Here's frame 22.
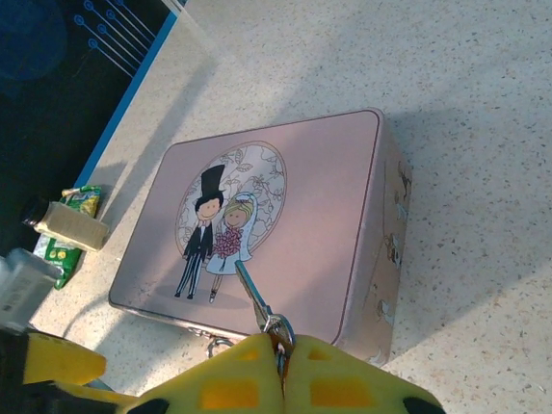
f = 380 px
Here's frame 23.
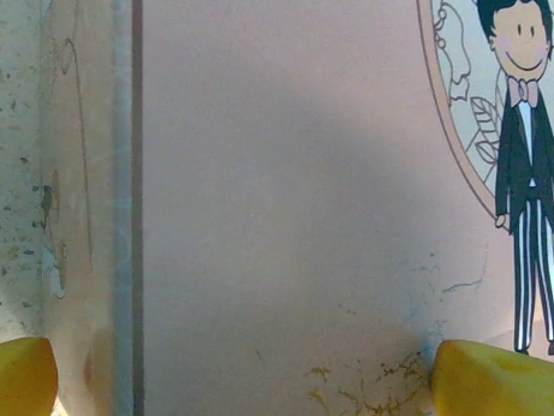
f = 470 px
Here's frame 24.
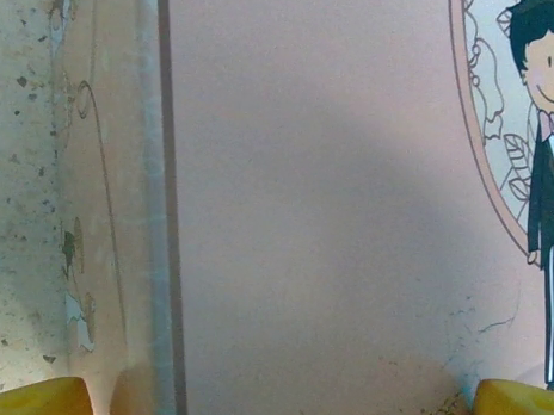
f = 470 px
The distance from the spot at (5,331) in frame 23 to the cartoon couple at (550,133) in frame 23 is 15.2cm.
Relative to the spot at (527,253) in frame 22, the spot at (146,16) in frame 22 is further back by 57.5cm.
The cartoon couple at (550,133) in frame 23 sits 12.2cm from the camera.
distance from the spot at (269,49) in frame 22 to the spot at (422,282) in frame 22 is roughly 40.9cm
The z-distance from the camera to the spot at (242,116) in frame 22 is 51.2cm.
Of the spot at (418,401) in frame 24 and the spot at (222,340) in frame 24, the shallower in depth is the spot at (222,340) in frame 24.
